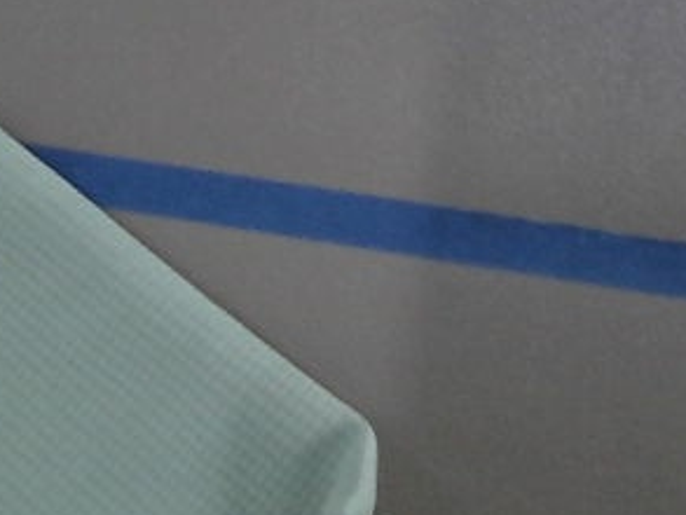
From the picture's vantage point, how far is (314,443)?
190 mm

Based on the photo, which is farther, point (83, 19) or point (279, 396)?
point (83, 19)

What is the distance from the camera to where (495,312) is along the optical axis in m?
0.19

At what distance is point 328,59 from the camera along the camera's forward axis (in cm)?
20.8

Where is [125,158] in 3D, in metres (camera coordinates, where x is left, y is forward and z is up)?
(0.041, 0.212, 0.019)

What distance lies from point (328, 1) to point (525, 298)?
7.0cm

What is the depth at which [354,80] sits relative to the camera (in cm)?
20.6

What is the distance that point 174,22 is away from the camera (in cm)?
21.6

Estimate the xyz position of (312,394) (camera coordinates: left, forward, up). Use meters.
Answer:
(0.005, 0.194, -0.024)

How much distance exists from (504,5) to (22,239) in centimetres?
10.0

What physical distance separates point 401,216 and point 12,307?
0.240 feet

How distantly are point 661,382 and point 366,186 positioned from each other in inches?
2.52

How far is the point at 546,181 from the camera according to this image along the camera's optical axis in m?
0.19

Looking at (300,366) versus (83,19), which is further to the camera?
(83,19)

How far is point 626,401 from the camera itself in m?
0.18

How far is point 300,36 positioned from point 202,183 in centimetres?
3.4

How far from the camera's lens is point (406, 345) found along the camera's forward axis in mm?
193

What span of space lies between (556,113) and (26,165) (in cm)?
10.0

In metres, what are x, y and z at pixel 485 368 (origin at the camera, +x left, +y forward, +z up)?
(-0.025, 0.190, -0.020)

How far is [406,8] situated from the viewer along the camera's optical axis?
0.679ft
